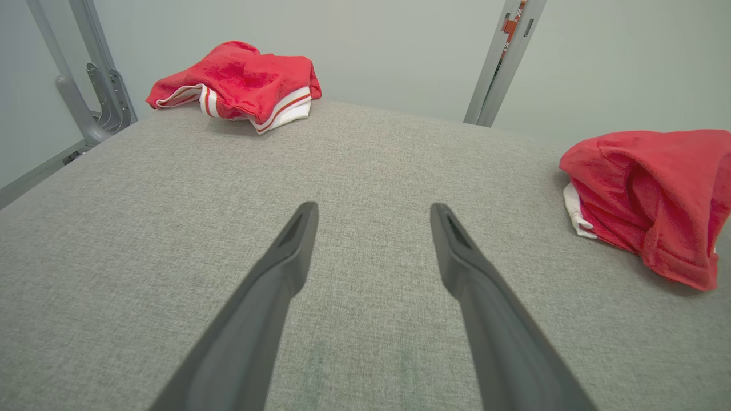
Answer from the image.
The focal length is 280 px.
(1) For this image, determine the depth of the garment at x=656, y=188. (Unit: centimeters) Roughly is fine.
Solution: 20 cm
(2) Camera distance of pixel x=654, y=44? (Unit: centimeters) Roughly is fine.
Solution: 56 cm
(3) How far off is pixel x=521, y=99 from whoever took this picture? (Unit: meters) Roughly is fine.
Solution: 0.67 m
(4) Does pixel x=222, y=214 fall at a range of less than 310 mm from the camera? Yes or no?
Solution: yes
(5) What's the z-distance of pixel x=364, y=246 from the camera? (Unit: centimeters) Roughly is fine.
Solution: 20 cm
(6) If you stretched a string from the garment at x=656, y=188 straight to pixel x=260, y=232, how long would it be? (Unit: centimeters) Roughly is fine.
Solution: 30 cm
